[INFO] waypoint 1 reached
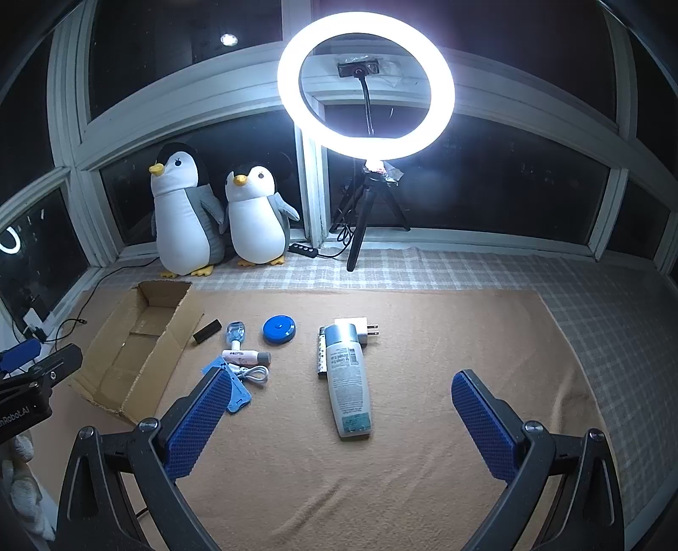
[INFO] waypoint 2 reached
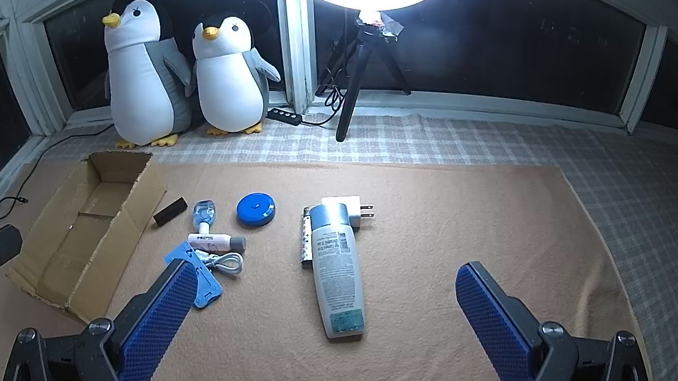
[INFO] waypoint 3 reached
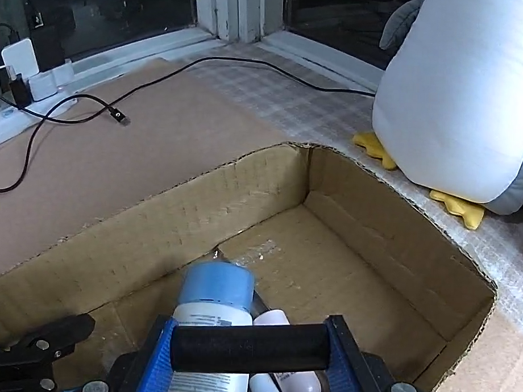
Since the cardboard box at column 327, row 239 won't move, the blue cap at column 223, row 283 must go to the right in the image to meet it.
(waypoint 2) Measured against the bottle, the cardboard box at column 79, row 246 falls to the left in the image.
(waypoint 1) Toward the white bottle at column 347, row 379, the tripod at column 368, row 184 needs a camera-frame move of 4.4 centimeters to the left, 30.2 centimeters down and 15.3 centimeters back.
